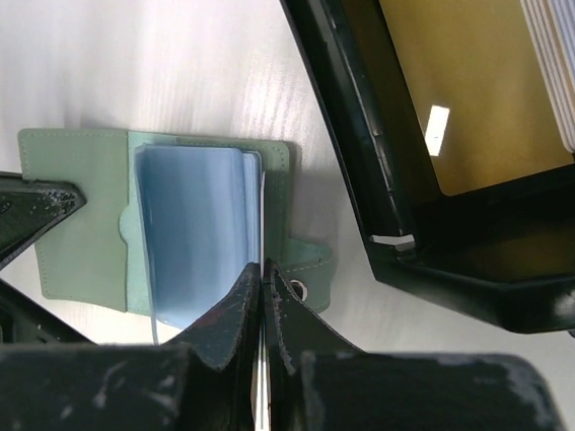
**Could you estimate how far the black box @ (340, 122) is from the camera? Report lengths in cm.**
The camera is 12.1 cm from the black box @ (340, 122).

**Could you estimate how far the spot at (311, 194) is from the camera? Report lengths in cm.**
The camera is 16.9 cm from the spot at (311, 194).

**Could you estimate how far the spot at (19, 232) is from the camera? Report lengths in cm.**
The camera is 21.0 cm from the spot at (19, 232).

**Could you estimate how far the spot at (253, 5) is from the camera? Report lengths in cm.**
The camera is 16.5 cm from the spot at (253, 5).

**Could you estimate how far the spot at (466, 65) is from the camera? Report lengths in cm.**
The camera is 12.5 cm from the spot at (466, 65).

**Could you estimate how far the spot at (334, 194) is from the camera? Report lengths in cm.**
The camera is 16.4 cm from the spot at (334, 194).

